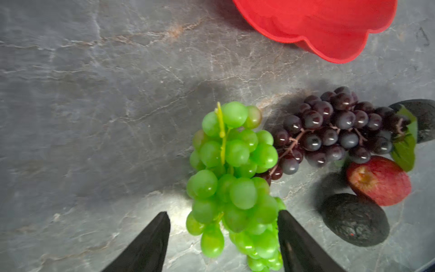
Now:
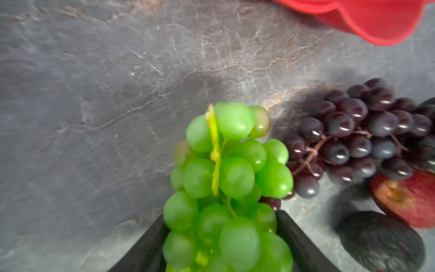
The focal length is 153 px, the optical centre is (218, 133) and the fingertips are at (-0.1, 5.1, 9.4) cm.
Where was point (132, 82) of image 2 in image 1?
[161, 87]
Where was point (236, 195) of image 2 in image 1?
[236, 164]
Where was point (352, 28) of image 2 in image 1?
[315, 52]
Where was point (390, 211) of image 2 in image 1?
[361, 193]
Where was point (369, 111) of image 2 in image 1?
[334, 110]
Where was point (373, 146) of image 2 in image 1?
[340, 137]
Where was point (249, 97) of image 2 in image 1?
[246, 100]
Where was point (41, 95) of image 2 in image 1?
[100, 96]
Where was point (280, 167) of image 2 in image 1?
[268, 146]
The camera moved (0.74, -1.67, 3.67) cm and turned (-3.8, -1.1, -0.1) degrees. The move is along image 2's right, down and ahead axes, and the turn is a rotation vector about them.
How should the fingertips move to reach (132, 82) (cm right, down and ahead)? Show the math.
Same point in image 1: (161, 87)
Lens distortion: small
With the camera's turn undone = (161, 87) rotated by (3.8, 1.1, 0.1) degrees = (163, 76)
Shift in x = 163 - 132 = 31 px
Pixels from centre = 163 - 218 = -55 px
Depth = (focal length × move right - pixels from centre × move ahead) / shift = (153 × 0.74 - (-55) × 3.67) / 31 = (113.22 - (-201.85)) / 31 = 315.07 / 31 = 10.2 cm
Right of the camera ≈ -5.8 cm
Down from the camera ≈ -3.2 cm
Offset = (right, down, depth) - fingertips = (-5.8, -3.2, 10.2) - (-0.1, 5.1, 9.4) = (-5.7, -8.3, 0.8) cm
Between the fingers? no
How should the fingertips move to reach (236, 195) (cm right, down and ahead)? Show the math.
Same point in image 1: (236, 164)
Lens distortion: small
With the camera's turn undone = (236, 164) rotated by (3.8, 1.1, 0.1) degrees = (239, 154)
Shift in y = 154 - 195 = -41 px
Pixels from centre = 154 - 133 = 21 px
Depth = (focal length × move down - pixels from centre × move ahead) / shift = (153 × (-1.67) - 21 × 3.67) / (-41) = (-255.51 - 77.07) / (-41) = -332.58 / (-41) = 8.1 cm
Right of the camera ≈ 0.9 cm
Down from the camera ≈ 3.1 cm
Offset = (right, down, depth) - fingertips = (0.9, 3.1, 8.1) - (-0.1, 5.1, 9.4) = (1.0, -2.0, -1.3) cm
Between the fingers? no
